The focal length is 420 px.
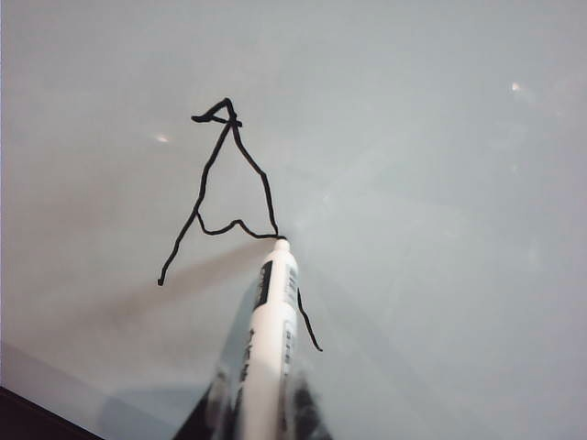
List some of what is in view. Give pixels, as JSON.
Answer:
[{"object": "pen", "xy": [271, 347]}]

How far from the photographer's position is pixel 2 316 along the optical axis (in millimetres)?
262
